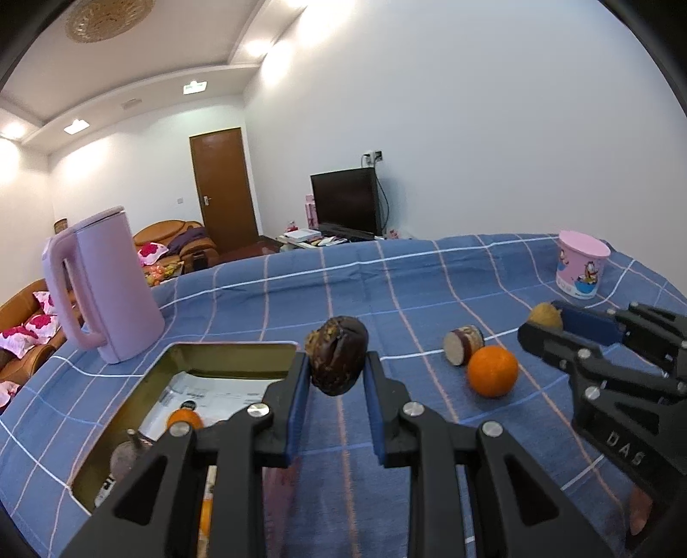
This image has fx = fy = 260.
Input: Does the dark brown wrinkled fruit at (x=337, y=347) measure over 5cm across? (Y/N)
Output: N
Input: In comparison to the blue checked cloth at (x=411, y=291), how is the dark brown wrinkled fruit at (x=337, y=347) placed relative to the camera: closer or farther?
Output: closer
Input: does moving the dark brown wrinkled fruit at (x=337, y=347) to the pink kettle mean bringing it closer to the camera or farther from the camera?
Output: farther
